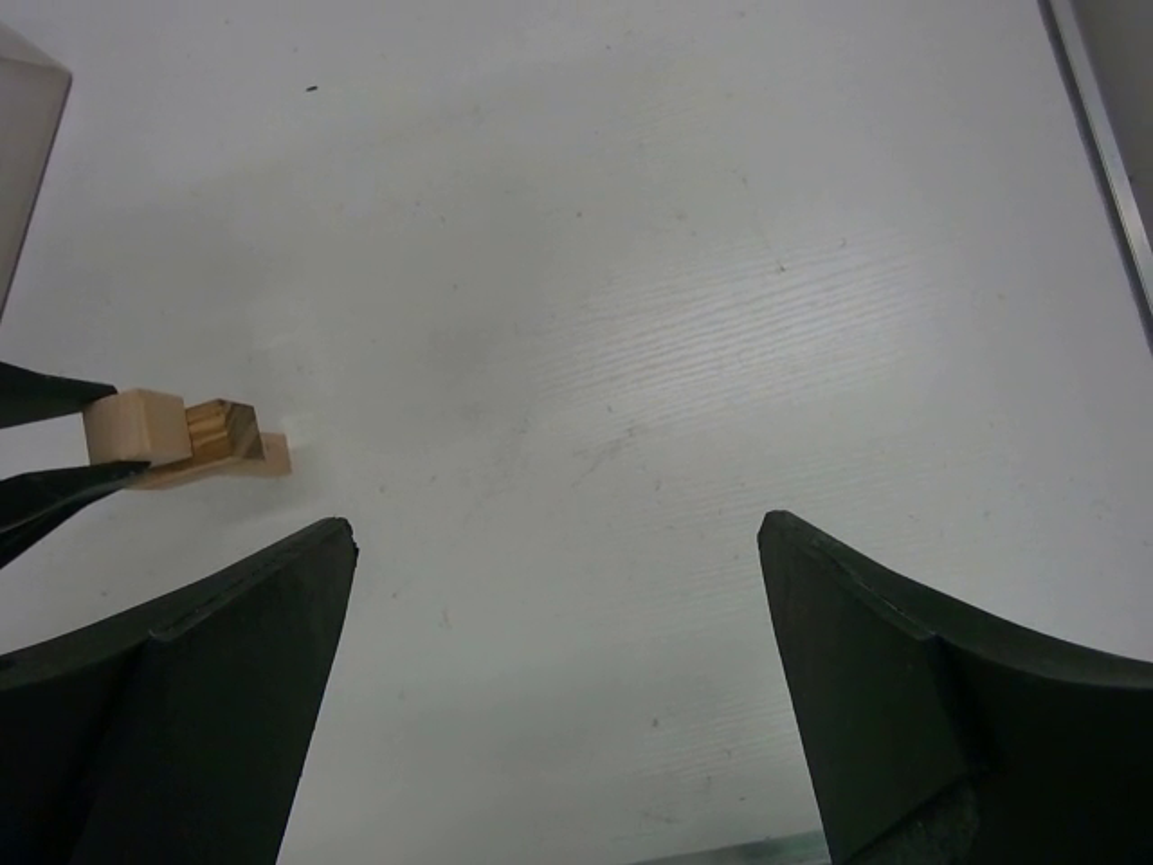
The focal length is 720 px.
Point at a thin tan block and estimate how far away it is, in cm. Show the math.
Location: (134, 424)
Edges: (137, 390), (137, 460)
Size in the image = 460 - 390 = 70 px
True size ≈ 3.1 cm
Depth = focal length × true size / size in the image = 720 × 3.1 / 70 = 31.9 cm
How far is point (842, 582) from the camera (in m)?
0.102
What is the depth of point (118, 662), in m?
0.076
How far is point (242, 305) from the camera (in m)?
0.453
